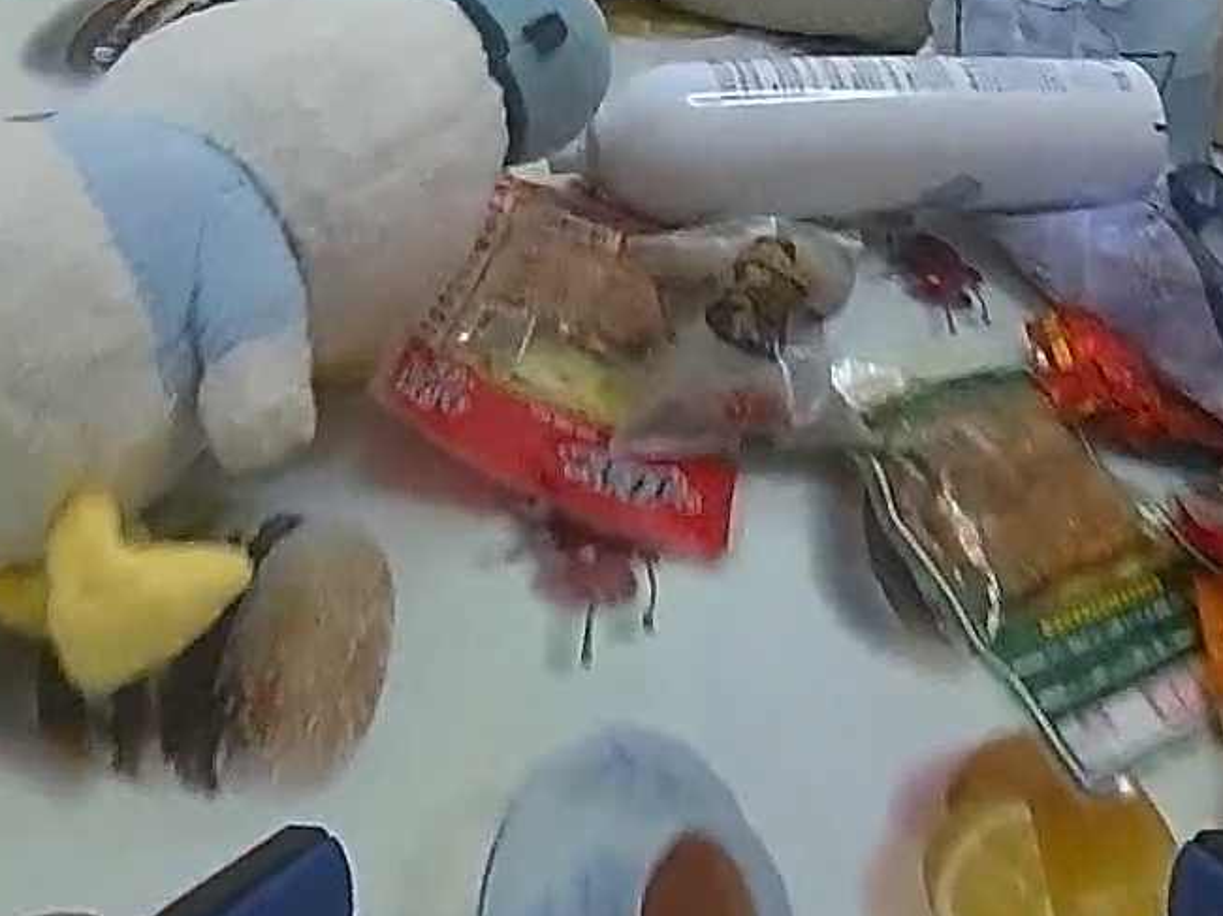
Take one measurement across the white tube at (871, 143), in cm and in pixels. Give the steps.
Actual span ≈ 5.6 cm
Edge pixels: (868, 58), (874, 214)
Span in the image = √((874 - 868)² + (214 - 58)²) = 156 px
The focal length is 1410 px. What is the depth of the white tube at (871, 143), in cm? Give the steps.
Distance from the camera = focal length × actual span / span in the image = 1410 × 5.6 / 156 = 50.6 cm
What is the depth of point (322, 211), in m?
0.318
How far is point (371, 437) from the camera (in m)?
0.380
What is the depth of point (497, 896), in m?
0.288
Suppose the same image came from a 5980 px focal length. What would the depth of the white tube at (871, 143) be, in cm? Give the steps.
Distance from the camera = focal length × actual span / span in the image = 5980 × 5.6 / 156 = 214.7 cm
